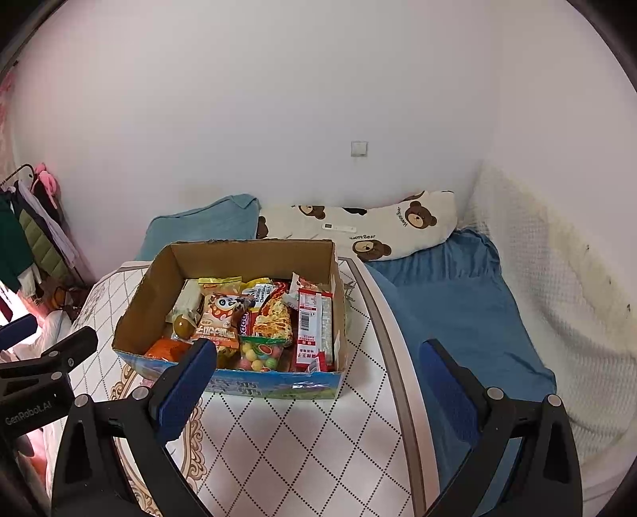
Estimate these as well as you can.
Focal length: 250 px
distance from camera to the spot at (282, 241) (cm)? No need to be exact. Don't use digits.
forty-two centimetres
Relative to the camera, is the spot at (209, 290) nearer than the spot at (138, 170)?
yes
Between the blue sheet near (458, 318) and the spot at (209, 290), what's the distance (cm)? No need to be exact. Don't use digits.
eighty-two centimetres
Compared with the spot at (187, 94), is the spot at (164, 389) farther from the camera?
no
